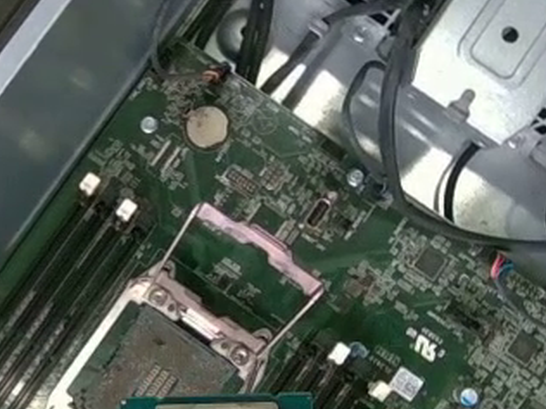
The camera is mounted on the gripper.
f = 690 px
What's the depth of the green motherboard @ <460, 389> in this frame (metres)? 0.328
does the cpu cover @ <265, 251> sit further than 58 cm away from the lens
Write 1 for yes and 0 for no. 0
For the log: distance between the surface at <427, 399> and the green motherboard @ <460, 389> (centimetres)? 1.6
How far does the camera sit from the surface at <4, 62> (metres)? 0.173
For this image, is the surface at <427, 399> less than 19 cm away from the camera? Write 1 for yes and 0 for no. 0
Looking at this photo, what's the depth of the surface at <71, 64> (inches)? 8.7
